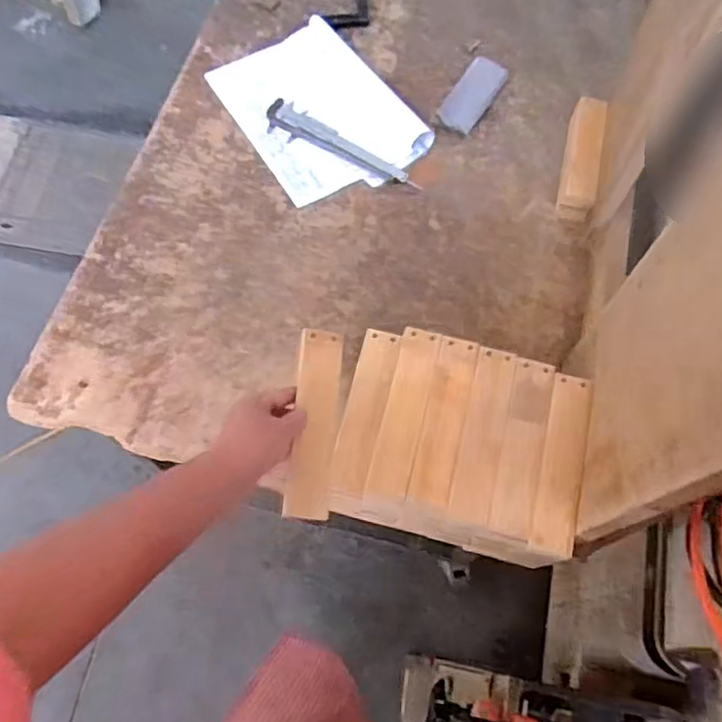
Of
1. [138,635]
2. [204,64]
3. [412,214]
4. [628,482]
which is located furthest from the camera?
[138,635]

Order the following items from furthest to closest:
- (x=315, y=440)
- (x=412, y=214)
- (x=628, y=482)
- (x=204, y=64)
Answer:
(x=204, y=64) → (x=412, y=214) → (x=315, y=440) → (x=628, y=482)

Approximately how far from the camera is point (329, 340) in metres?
0.643

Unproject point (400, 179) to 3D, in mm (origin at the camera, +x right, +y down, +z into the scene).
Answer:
(58, -269, 951)

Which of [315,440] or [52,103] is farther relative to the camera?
[52,103]

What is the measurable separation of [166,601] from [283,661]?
2.664 feet

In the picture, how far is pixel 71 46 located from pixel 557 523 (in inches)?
83.61

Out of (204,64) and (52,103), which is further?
(52,103)

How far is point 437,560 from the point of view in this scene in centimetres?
129.2

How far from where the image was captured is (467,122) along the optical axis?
98.4cm

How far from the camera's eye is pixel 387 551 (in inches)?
52.37

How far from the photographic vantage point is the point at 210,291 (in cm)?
87.8

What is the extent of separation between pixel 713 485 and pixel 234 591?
109.3cm

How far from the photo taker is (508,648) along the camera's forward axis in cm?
125.5

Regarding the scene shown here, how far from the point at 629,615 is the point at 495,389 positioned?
1.451 ft

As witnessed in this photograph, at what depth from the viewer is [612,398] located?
0.601 meters

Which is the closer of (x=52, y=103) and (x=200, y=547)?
(x=200, y=547)

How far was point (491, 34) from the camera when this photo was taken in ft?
3.407

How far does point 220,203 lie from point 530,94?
1.671 feet

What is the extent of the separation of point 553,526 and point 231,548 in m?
0.851

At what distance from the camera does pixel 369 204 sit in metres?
0.934

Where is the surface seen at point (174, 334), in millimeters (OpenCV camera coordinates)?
(-244, -35, 843)

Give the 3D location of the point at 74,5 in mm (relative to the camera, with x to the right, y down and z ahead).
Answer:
(-862, -1070, 1939)
